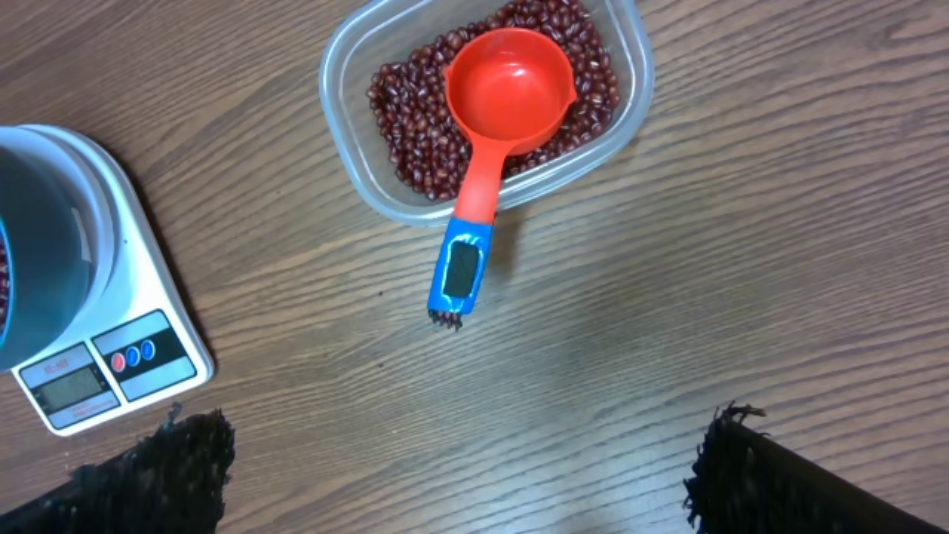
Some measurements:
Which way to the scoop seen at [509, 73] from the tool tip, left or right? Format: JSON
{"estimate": "right"}
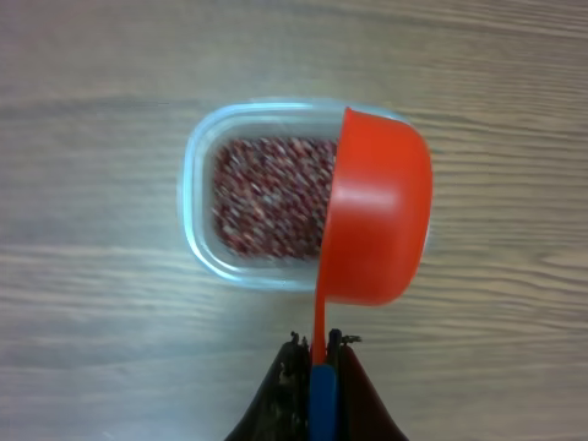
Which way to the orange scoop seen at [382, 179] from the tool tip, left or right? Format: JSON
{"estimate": "right"}
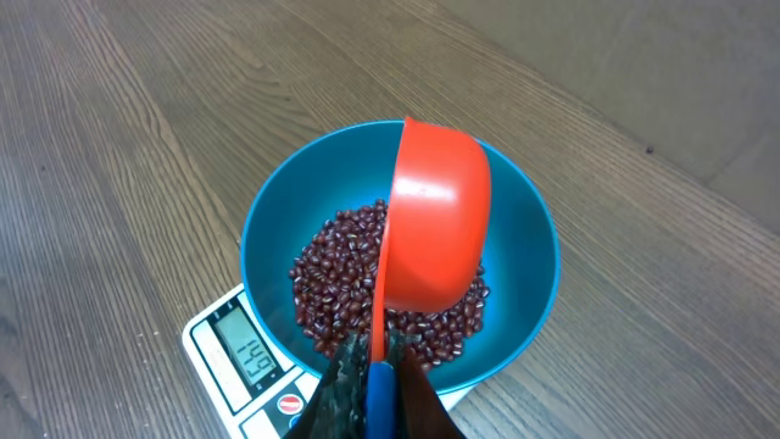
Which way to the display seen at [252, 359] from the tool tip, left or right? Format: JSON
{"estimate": "left"}
